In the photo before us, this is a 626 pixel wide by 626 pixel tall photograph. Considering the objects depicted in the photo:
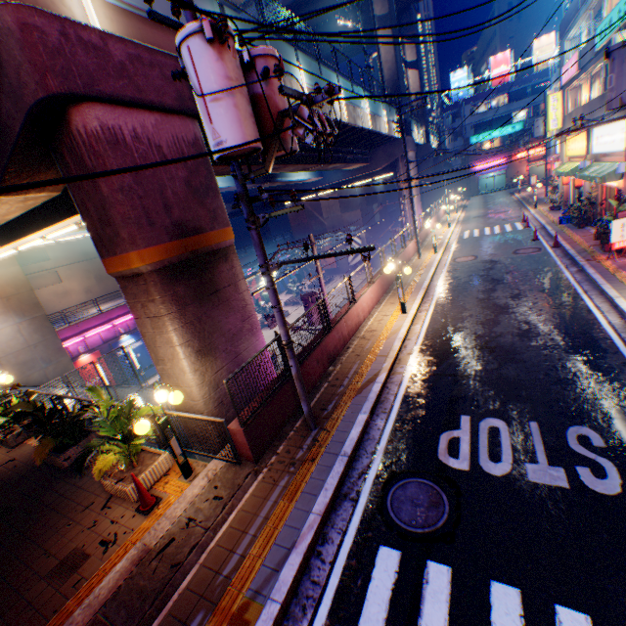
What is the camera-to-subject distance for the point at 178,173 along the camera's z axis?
24.8 feet

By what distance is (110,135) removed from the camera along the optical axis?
6.23 m

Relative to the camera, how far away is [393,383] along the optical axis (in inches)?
356

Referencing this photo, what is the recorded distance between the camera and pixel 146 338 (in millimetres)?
7906

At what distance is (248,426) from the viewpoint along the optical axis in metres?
6.89

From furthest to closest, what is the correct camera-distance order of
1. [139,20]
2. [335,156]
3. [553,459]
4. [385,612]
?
[335,156], [139,20], [553,459], [385,612]

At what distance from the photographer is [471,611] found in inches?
159

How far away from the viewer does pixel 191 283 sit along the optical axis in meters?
7.78

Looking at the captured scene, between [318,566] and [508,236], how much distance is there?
79.7 ft

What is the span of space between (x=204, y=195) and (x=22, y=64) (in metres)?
3.77

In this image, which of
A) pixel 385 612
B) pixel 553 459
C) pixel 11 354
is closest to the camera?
pixel 385 612

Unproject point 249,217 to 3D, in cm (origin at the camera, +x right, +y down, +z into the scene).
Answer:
(-123, -186, 611)

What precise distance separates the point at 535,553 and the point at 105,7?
13.2 metres

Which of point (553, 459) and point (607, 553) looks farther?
point (553, 459)

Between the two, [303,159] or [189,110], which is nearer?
[189,110]

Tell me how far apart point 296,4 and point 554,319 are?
3814 cm

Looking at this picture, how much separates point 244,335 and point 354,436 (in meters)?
4.29

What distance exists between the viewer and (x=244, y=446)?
697 cm

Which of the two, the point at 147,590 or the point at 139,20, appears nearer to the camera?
the point at 147,590

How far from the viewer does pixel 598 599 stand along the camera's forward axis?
386 cm

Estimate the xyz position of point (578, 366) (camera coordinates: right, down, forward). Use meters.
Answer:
(6.67, 1.34, 7.87)

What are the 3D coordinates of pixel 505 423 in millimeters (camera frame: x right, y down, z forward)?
(4147, 2374, 6754)

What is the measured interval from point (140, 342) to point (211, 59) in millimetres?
28577
